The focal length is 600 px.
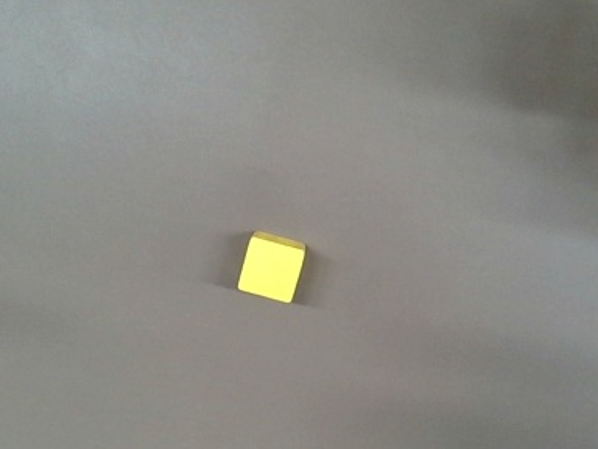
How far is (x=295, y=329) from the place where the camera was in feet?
1.934

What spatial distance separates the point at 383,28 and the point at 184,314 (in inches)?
12.83

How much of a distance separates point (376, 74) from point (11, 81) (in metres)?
0.339

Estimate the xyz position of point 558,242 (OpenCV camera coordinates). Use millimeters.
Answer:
(245, 18, 574)

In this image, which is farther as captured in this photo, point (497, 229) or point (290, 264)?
point (497, 229)

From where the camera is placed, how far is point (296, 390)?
1.956 ft

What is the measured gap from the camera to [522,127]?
1.849 feet

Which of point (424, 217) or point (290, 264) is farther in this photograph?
point (424, 217)

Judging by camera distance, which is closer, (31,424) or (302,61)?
(302,61)

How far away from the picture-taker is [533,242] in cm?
57.5

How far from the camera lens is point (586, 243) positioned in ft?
1.882

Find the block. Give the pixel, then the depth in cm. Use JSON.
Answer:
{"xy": [270, 267], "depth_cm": 53.2}

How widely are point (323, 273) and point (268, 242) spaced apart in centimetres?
7.9

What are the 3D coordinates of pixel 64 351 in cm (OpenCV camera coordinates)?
(-23.8, 12.9, 59.7)

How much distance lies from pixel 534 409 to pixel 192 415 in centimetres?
34.6

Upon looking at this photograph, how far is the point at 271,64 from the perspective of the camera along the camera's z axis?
0.563m

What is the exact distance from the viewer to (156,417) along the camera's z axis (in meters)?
0.603

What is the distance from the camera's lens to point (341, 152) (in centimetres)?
57.0
